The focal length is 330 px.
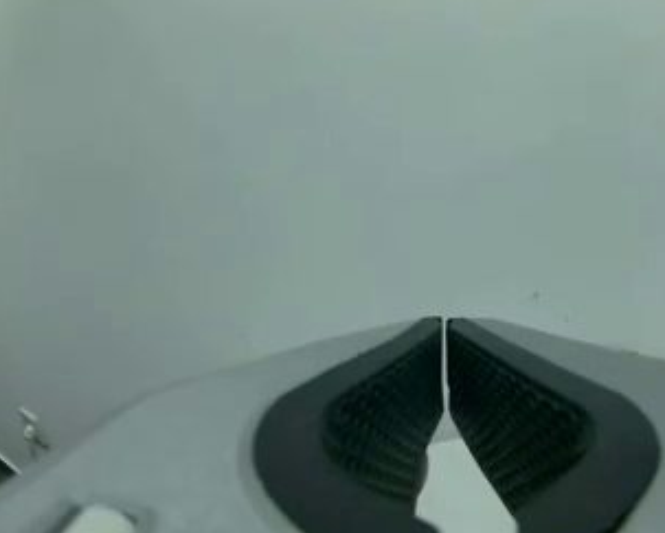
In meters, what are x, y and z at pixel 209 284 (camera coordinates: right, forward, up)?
(-0.200, 0.576, -0.033)

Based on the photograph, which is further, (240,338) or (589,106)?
(240,338)

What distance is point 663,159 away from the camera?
13.27 inches

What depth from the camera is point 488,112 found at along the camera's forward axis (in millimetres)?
405

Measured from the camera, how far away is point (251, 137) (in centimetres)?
50.7

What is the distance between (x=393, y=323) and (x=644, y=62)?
23.82 inches

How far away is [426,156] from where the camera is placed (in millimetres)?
444

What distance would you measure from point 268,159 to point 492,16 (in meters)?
0.421

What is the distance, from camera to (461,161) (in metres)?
0.432

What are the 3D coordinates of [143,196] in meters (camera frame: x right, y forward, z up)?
(-0.335, 0.582, 0.104)

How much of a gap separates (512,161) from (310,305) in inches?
14.79

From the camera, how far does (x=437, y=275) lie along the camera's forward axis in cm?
47.7

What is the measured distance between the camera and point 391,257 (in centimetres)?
48.9

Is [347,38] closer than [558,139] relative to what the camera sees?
No

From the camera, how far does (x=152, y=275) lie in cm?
60.6

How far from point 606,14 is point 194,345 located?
91.2 cm

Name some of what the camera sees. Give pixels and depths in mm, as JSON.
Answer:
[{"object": "white wall", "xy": [380, 44], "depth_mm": 425}]
